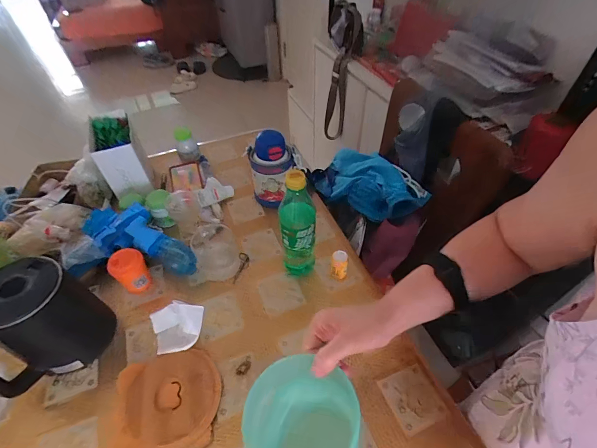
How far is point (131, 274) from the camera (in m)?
0.569
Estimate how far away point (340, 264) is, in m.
0.589
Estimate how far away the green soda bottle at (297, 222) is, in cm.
55.1
